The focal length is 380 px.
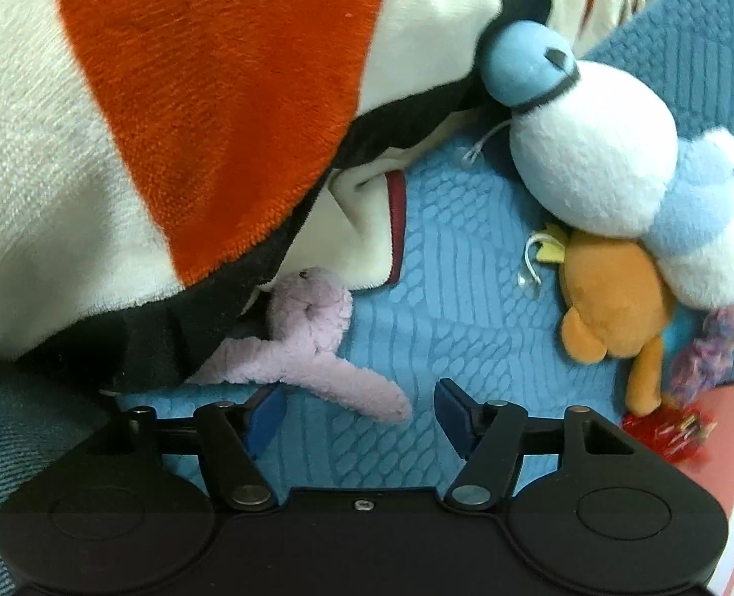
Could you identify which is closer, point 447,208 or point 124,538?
point 124,538

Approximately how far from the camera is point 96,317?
0.302ft

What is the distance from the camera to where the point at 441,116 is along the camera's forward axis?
0.23m

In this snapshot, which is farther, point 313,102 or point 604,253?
point 604,253

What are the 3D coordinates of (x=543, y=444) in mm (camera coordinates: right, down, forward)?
(47, 39, 86)

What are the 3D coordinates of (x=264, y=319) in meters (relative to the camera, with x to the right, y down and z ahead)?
(-0.048, 0.010, 0.173)

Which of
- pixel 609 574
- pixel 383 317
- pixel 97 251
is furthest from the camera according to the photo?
pixel 383 317

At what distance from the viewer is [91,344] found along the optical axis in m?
0.10

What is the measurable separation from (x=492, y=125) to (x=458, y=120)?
3.4 cm

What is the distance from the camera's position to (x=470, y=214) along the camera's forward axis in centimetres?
26.5

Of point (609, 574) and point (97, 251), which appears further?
point (97, 251)

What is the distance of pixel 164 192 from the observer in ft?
0.25

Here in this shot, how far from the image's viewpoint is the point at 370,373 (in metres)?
0.18

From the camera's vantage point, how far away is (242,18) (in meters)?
0.07

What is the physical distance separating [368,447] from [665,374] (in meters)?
0.26

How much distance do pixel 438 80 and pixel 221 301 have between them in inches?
6.21

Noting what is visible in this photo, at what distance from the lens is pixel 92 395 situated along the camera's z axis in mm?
130

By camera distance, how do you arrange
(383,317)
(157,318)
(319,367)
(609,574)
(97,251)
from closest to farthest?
(609,574), (97,251), (157,318), (319,367), (383,317)

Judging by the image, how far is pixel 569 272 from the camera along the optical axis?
0.862ft

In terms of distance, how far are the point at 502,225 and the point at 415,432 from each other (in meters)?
0.17

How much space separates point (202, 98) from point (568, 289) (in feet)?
0.91

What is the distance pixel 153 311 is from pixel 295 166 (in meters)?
0.06

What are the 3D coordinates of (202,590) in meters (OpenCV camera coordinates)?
(-0.022, 0.040, 0.036)
